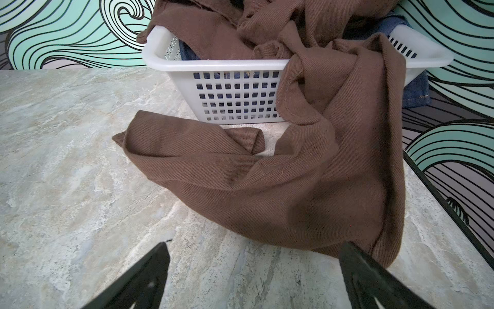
The sideways correction needed to align the end effector with the brown cloth seen at (314, 196) is 6.4 centimetres right.
The white basket seen at (229, 90) lies to the gripper's left.
The forward distance from the fingertips along the gripper's pointing direction to the brown cloth seen at (314, 196) is 7.8 centimetres.
